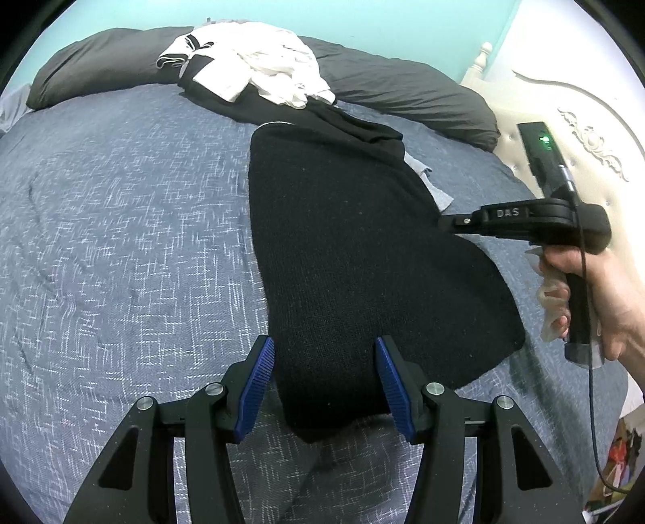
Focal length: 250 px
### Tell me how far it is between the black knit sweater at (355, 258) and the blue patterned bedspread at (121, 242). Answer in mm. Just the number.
190

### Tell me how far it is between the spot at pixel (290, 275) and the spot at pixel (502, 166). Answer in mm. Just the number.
1025

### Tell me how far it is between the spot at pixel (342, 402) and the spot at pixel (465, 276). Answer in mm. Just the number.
159

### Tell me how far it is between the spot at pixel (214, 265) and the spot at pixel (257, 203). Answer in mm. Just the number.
63

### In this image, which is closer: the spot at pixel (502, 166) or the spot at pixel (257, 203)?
spot at pixel (257, 203)

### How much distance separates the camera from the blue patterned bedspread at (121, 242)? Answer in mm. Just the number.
154

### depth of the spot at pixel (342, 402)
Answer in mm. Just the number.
122

